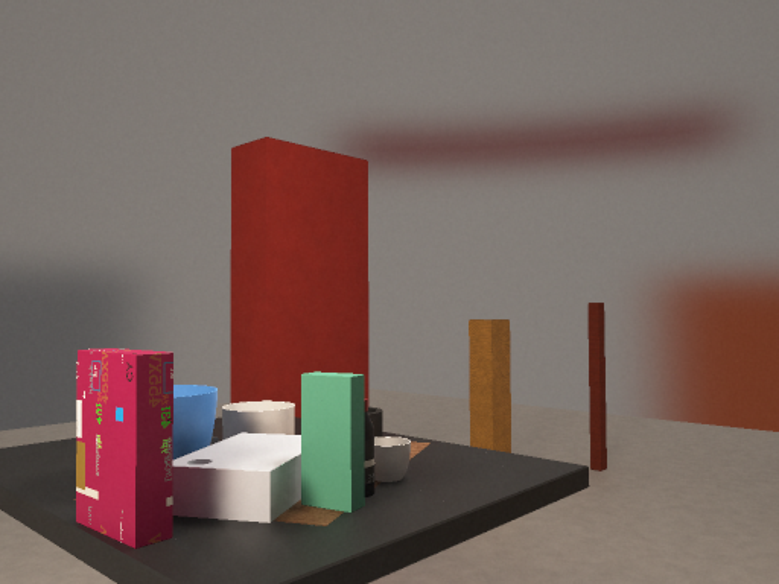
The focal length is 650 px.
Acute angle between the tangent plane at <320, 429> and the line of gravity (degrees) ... 0
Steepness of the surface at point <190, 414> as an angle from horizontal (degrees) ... 84
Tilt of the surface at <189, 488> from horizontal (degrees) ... 90
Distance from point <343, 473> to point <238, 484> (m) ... 0.107
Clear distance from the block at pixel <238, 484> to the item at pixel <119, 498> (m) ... 0.030
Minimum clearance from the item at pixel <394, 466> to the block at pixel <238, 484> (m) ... 0.044
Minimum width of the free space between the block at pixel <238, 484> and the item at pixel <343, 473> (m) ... 0.009
